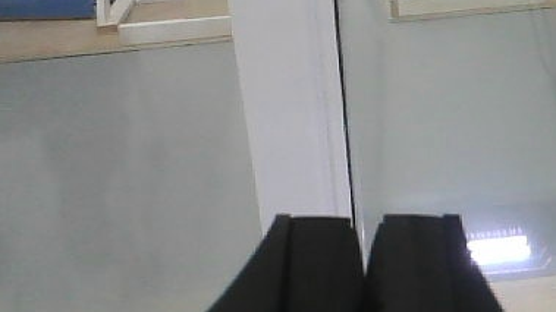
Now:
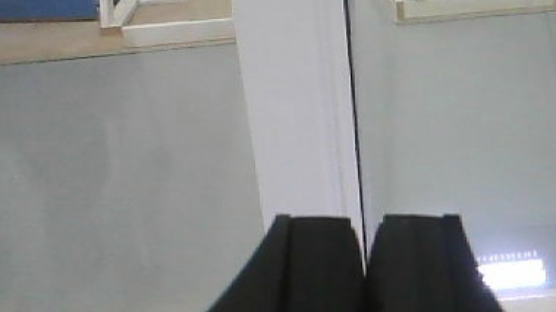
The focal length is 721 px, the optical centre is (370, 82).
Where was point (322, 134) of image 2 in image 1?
[316, 127]
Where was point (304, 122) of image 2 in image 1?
[298, 116]
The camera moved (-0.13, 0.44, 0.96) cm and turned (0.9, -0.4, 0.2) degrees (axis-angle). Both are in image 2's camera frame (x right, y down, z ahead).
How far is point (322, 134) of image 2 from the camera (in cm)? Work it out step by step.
Match in image 1: (316, 127)
Lens distortion: small
Without the rotation = (316, 127) rotated by (-0.9, 0.4, -0.2) degrees = (321, 139)
Disparity in y = 139 - 134 = 5 px, too small to triangulate
Estimated depth ≈ 54.2 cm
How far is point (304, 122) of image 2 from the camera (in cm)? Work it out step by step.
Match in image 1: (298, 116)
Lens distortion: small
Without the rotation = (298, 116) rotated by (-0.9, 0.4, -0.2) degrees = (303, 128)
Disparity in y = 128 - 122 = 6 px, too small to triangulate
Estimated depth ≈ 53.7 cm
